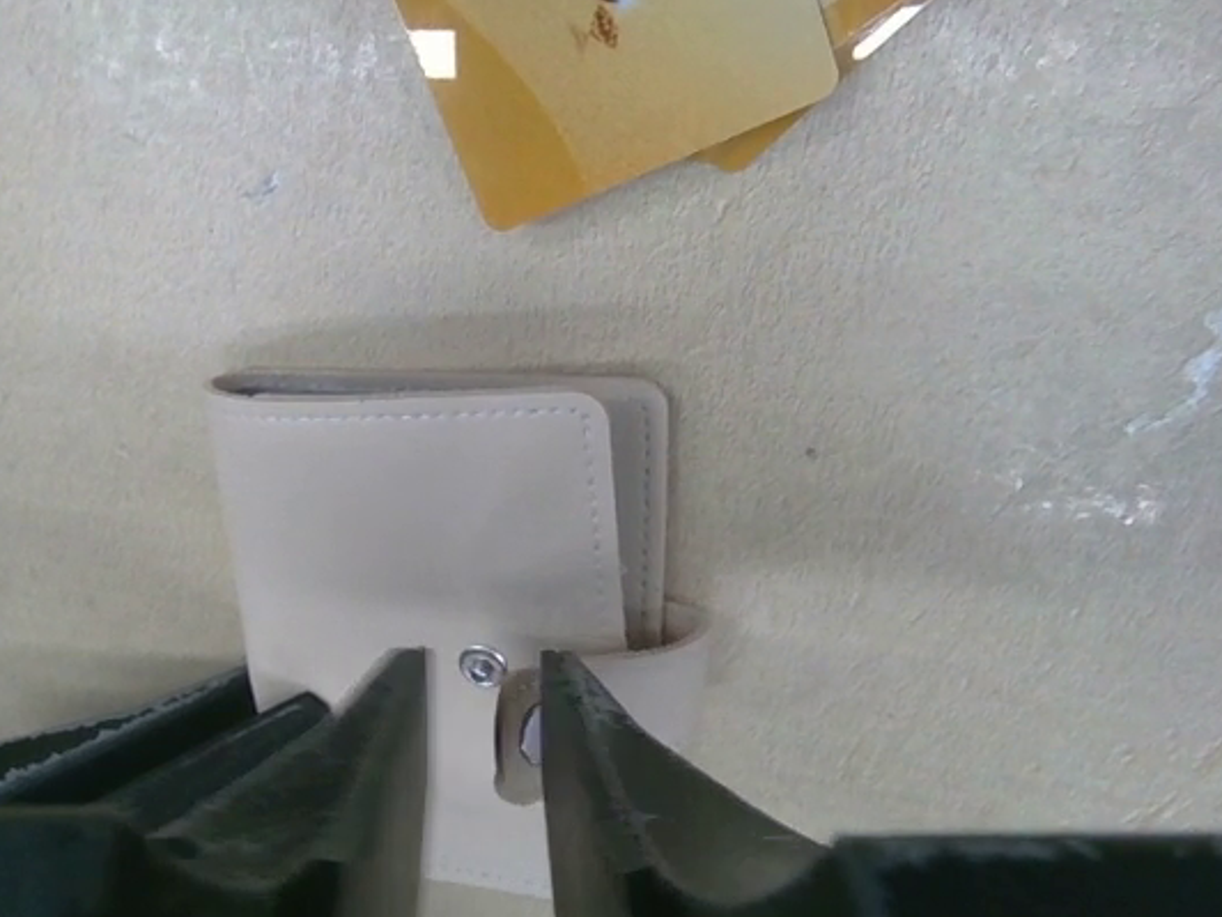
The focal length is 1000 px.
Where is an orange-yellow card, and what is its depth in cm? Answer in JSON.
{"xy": [612, 49], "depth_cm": 14.0}
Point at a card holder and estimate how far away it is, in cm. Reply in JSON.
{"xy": [442, 497], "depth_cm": 16.5}
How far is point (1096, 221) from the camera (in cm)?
14.4
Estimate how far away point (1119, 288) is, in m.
0.147
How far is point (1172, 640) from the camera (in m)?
0.166
